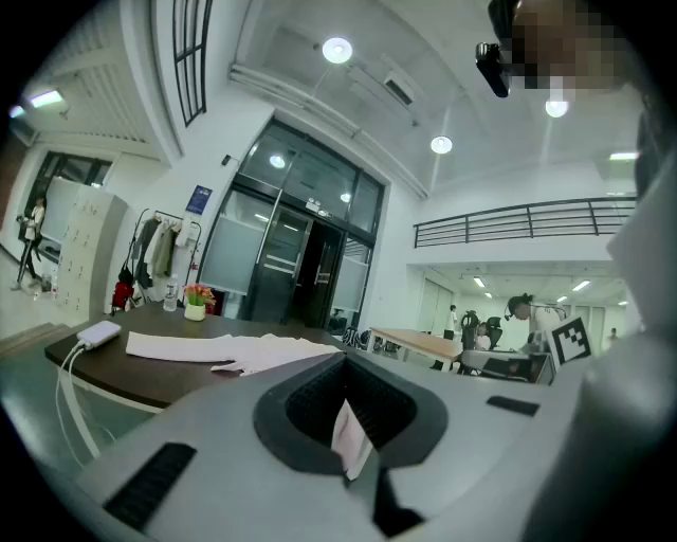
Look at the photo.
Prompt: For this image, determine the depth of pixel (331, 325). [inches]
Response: 145.2

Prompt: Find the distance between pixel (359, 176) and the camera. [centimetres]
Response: 391.2

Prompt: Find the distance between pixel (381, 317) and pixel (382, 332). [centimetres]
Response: 230.4

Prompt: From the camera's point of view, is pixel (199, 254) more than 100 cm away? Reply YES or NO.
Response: YES

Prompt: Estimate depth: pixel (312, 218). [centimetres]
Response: 325.3

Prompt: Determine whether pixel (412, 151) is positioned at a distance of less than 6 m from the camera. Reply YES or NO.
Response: YES

